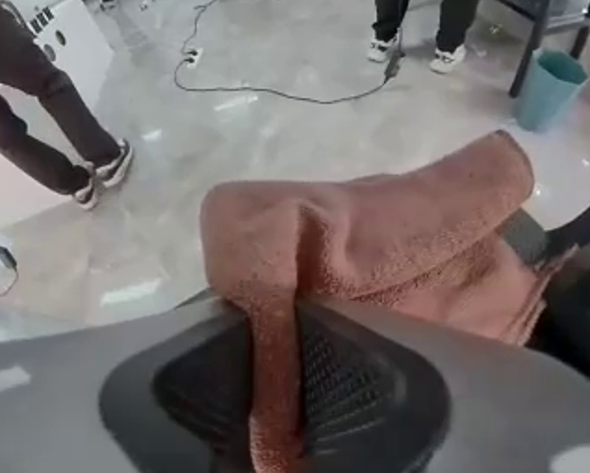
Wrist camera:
camera depth of the spot at [115, 75] = 61.7 in
point-to-point distance the spot at [440, 82]–the spot at [110, 47] = 97.5 in
depth reading for the spot at [110, 47] = 66.1 in
